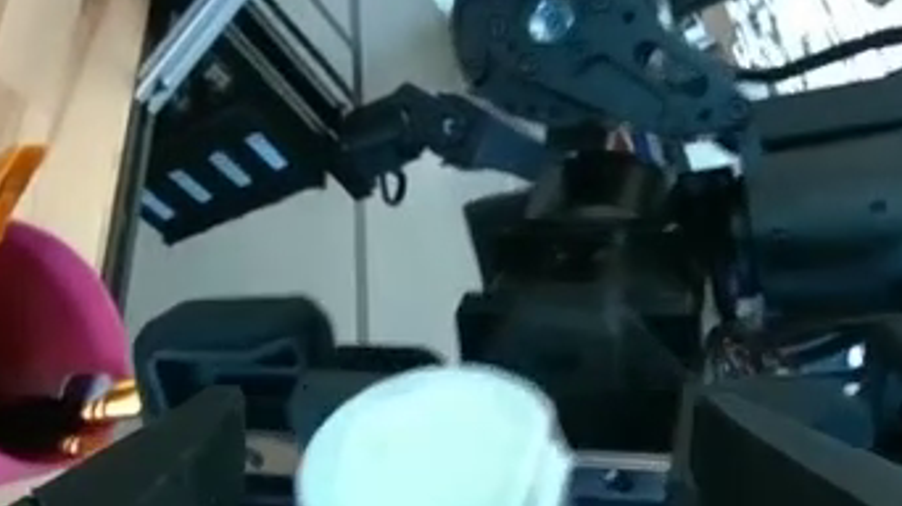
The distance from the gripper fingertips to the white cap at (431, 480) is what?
That's about 1.0 in.
